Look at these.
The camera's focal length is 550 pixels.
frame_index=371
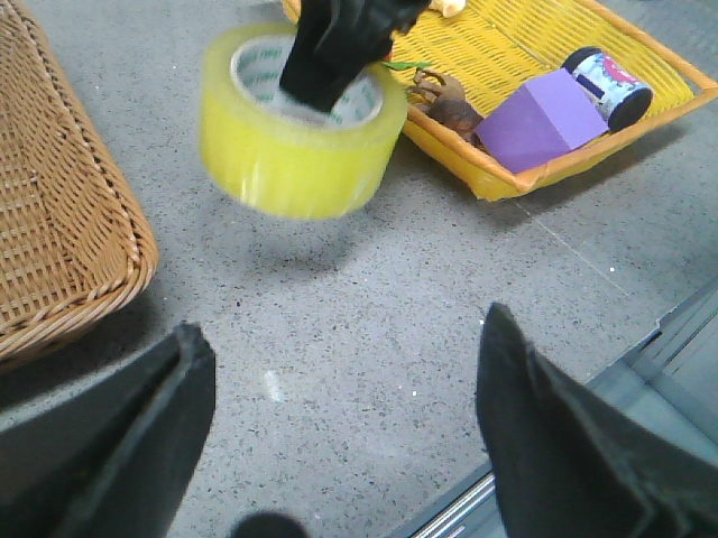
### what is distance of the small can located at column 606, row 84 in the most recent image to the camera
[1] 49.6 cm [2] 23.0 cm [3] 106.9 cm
1

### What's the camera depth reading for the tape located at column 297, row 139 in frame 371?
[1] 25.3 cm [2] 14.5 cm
1

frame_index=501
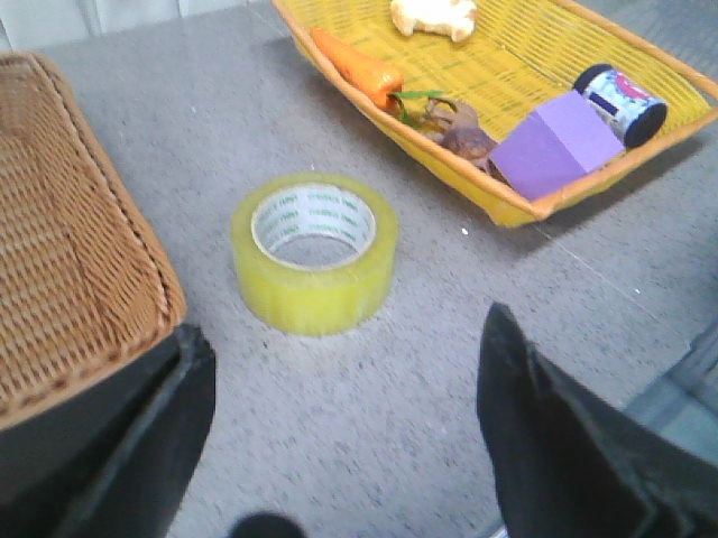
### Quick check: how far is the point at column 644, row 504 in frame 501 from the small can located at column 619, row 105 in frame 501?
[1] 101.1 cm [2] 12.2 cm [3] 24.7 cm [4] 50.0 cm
4

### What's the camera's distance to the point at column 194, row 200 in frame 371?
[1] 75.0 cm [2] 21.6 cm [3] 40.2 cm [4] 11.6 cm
3

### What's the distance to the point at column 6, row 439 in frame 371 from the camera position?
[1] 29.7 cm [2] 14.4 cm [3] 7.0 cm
3

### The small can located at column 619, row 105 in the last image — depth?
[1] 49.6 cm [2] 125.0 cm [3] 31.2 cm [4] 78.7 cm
1

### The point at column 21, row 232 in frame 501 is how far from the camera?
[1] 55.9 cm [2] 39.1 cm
2

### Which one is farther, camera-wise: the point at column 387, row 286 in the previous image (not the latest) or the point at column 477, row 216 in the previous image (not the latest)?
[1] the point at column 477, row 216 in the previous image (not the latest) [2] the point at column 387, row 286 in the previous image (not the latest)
1

